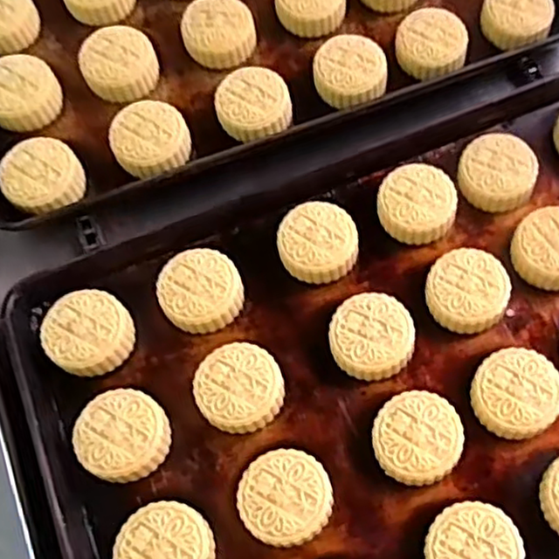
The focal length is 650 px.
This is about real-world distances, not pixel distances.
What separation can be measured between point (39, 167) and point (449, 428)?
0.416 m

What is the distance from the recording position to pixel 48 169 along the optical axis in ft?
2.006

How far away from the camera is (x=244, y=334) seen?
0.554 metres

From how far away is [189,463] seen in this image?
1.684ft

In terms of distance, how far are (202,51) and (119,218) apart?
0.585 ft

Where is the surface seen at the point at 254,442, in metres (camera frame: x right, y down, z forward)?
(-0.018, 0.129, 0.509)

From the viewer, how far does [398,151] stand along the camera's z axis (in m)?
0.602

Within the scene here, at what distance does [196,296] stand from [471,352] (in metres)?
0.229

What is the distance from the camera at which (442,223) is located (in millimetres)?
553

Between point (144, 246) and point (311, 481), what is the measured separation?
260 mm

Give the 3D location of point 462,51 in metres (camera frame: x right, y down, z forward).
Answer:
(0.177, -0.215, 0.626)

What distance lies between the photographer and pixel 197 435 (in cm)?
52.1

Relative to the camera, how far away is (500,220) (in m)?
0.573

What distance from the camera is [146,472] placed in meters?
0.498

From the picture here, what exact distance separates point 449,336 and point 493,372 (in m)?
0.058

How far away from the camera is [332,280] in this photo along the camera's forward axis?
0.563m

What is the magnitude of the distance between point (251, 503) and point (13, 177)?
354 millimetres

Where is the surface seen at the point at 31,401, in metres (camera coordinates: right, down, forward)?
(-0.189, 0.097, 0.529)
